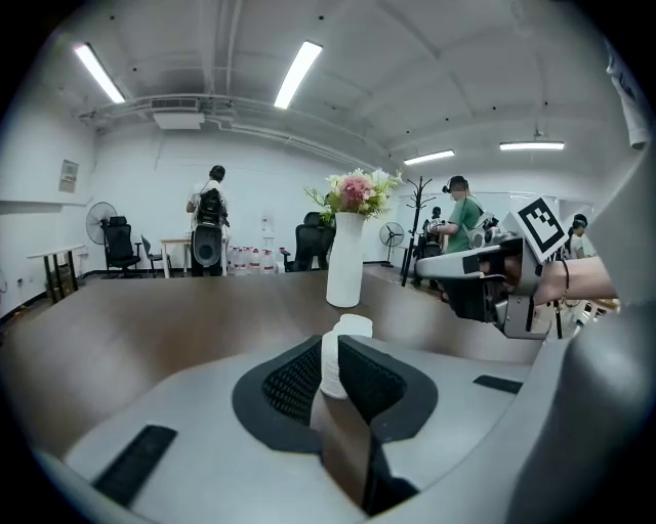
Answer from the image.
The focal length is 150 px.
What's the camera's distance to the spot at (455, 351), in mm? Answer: Approximately 215 millimetres.
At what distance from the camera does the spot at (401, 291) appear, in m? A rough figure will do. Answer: 0.53 metres from the camera.
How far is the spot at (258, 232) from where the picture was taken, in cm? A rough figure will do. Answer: The camera is 290 centimetres from the spot at (258, 232).
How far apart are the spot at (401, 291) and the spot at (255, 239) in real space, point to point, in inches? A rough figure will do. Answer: roughly 117 inches
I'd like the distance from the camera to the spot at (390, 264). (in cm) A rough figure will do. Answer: Around 476 centimetres.
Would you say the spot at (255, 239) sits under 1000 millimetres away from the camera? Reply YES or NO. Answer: NO
